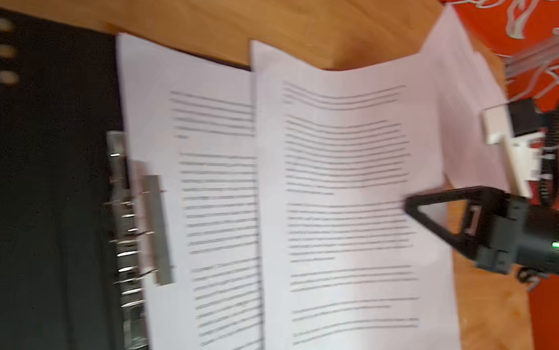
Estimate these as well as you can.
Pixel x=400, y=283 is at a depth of 328 mm.
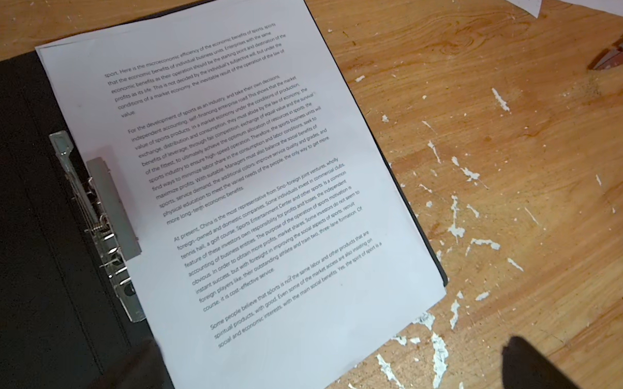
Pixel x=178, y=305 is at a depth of 262 mm.
